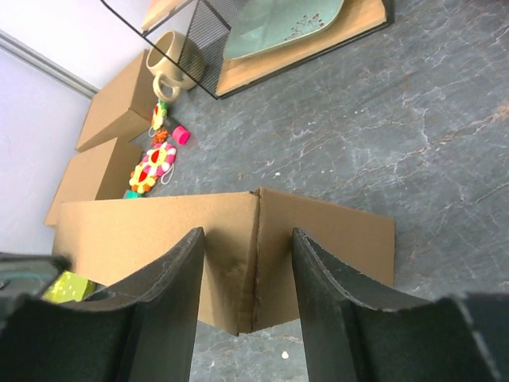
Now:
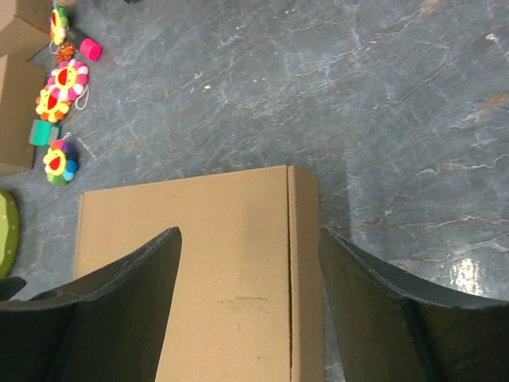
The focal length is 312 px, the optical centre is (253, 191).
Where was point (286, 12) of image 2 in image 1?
[355, 112]
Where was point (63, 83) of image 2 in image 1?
[154, 161]
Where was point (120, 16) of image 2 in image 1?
[208, 109]
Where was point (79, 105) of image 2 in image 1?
[164, 180]
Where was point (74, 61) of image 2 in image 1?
[166, 144]
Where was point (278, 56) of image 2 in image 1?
[346, 151]
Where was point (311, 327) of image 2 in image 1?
out of view
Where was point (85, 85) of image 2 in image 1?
[171, 164]
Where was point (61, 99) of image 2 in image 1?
[150, 174]
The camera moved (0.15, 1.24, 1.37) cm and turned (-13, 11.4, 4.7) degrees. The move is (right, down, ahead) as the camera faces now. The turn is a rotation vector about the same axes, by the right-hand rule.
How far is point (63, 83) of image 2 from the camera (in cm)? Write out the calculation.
Same point in image 1: (154, 161)
Lens distortion: small
With the camera's turn undone = (154, 161) rotated by (13, -11.4, -4.7) degrees = (67, 92)
Parallax in y = 92 - 83 = 9 px, too small to triangulate
Estimated depth ≈ 48.9 cm
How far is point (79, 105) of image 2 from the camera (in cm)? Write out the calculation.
Same point in image 1: (164, 180)
Lens distortion: small
With the camera's turn undone = (164, 180) rotated by (13, -11.4, -4.7) degrees = (83, 114)
Parallax in y = 114 - 105 = 9 px, too small to triangulate
Estimated depth ≈ 49.2 cm
